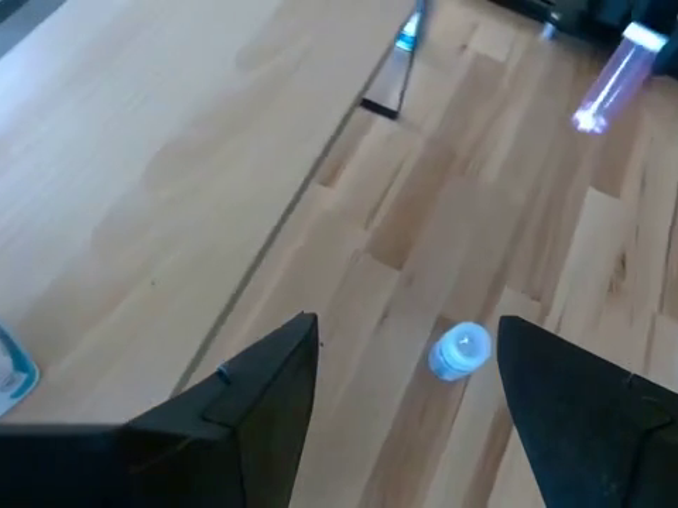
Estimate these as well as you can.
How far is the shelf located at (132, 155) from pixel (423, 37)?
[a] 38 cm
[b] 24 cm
a
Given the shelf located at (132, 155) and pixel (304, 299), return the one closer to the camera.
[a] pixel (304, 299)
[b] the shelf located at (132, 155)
b
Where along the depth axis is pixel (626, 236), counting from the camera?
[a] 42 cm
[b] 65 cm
a
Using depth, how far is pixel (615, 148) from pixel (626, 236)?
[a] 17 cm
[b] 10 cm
b
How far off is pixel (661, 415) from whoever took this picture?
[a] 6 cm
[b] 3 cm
a
